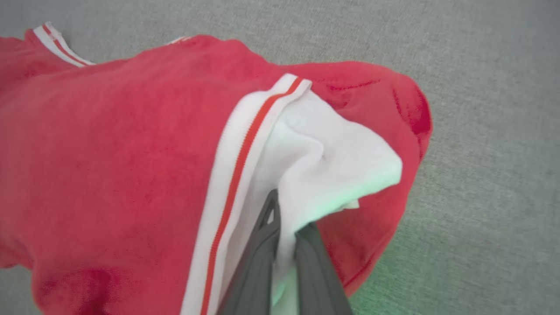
How far off is pixel column 454, row 233 from whoever took this picture?
a. 60 mm b. 371 mm c. 202 mm d. 110 mm
Answer:
d
Pixel column 515, row 206 — depth?
a. 111 mm b. 216 mm
Answer:
a
distance camera pixel column 462, row 50
a. 651 mm b. 139 mm c. 65 mm d. 301 mm
Answer:
b
What's the range from the camera to pixel column 360, row 22?
a. 96 mm b. 240 mm c. 152 mm
Answer:
c
Pixel column 325, row 14 from pixel column 425, row 162, distance?
a. 185 mm b. 424 mm c. 122 mm d. 280 mm
Answer:
c
